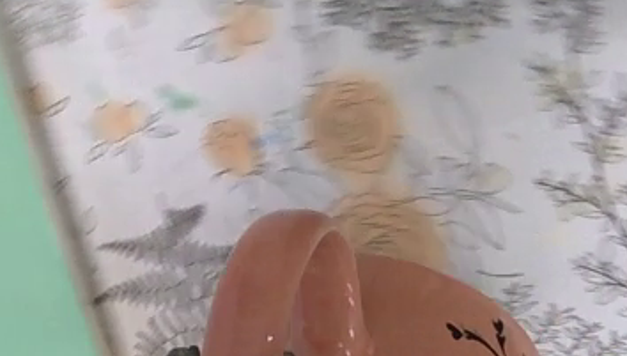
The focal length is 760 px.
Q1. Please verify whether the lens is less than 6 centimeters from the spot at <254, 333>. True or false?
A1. false

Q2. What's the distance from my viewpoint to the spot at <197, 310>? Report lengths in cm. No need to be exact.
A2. about 27 centimeters

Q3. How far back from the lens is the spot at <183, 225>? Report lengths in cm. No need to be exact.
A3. about 26 centimeters

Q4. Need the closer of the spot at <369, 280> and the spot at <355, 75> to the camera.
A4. the spot at <369, 280>

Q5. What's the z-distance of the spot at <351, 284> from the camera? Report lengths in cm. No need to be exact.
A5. about 16 centimeters

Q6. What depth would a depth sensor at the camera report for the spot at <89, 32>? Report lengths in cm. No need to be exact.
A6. about 25 centimeters

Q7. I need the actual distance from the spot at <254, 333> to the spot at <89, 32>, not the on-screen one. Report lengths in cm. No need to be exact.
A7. about 15 centimeters

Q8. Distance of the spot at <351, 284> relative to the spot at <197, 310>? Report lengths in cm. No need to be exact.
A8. about 12 centimeters

